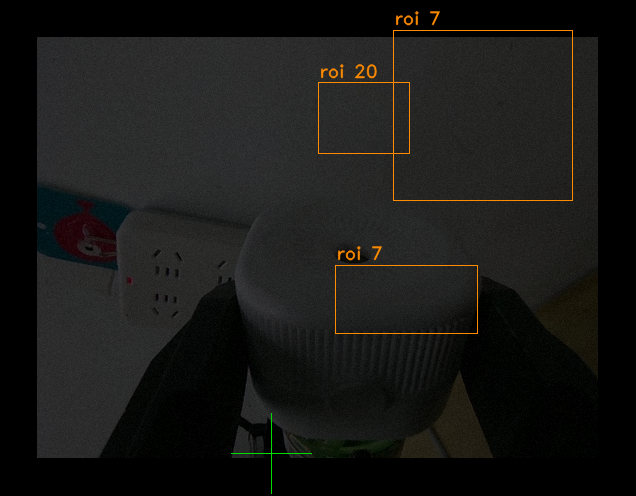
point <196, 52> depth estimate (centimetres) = 18.8
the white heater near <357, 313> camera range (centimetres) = 6.5
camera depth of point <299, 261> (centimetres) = 7.8
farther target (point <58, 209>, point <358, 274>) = point <58, 209>
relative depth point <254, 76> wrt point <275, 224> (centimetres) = 10.6
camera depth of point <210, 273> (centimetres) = 27.5
